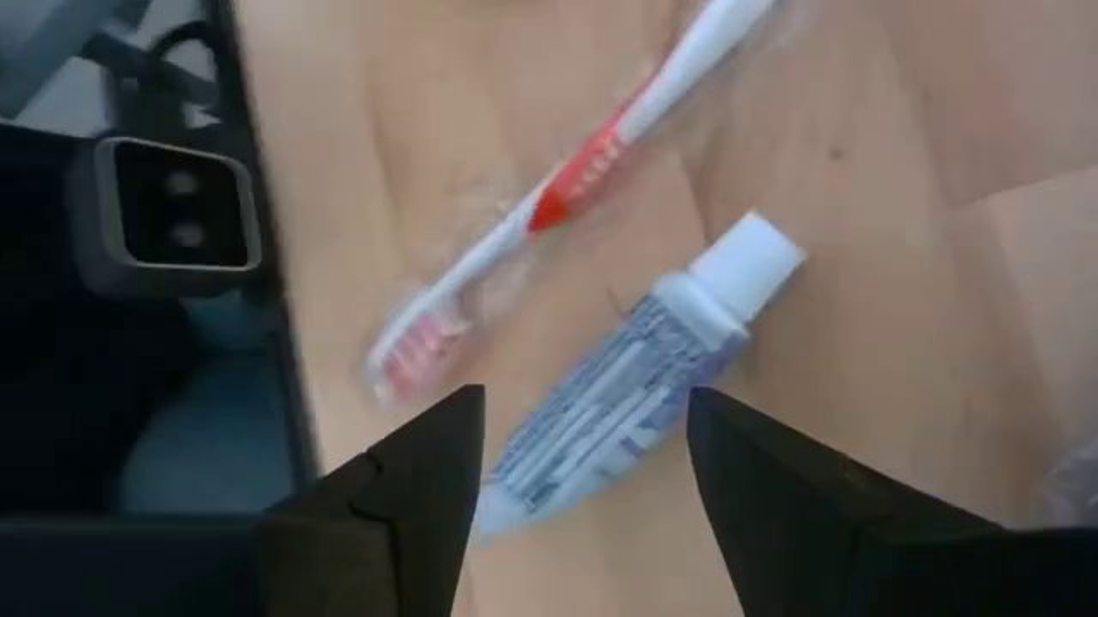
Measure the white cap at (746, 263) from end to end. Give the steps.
Physical size ≈ 1.6 cm
Edges: (719, 240), (777, 290)
Apparent size = √((777 - 719)² + (290 - 240)²) = 77 px
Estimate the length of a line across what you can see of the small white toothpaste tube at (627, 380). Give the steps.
Physical size ≈ 2.3 cm
Edges: (594, 349), (672, 424)
Apparent size = √((672 - 594)² + (424 - 349)²) = 108 px
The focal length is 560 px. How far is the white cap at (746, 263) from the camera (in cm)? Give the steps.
Distance = focal length · physical size / apparent size = 560 · 1.6 / 77 = 11.6 cm
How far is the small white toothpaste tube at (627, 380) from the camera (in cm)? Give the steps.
Distance = focal length · physical size / apparent size = 560 · 2.3 / 108 = 11.9 cm
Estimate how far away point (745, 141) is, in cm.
12.5
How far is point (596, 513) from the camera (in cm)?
14.4
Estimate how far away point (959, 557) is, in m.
0.05
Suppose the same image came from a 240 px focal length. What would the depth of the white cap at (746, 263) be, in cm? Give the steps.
Distance = focal length · physical size / apparent size = 240 · 1.6 / 77 = 5.0 cm
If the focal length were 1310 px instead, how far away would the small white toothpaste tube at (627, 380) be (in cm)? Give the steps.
Distance = focal length · physical size / apparent size = 1310 · 2.3 / 108 = 27.9 cm
